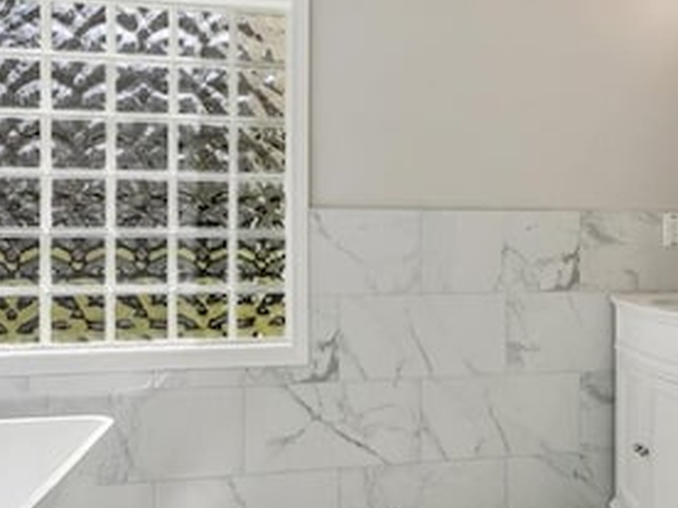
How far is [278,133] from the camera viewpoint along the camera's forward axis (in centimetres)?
314

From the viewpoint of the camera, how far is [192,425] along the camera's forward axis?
3.03m

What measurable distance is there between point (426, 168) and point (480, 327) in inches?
26.3

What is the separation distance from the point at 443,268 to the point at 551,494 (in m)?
1.02

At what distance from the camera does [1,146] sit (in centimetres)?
312

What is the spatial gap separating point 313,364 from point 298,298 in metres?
0.26

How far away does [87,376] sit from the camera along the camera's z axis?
3037 millimetres

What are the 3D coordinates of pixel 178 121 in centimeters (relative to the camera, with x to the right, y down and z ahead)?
(-58, -51, 310)

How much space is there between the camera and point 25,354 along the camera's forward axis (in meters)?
3.04

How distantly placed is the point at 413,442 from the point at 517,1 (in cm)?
180

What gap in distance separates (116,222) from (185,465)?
3.06 feet

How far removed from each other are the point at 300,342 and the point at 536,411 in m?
0.98

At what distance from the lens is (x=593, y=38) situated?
9.93 feet

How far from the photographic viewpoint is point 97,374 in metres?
3.03

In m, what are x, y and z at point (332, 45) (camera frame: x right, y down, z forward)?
(-0.01, -0.80, 3.01)

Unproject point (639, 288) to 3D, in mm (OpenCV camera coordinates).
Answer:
(1257, 146, 3077)

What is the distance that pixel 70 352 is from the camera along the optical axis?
10.0ft

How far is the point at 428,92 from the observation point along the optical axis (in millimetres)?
3014
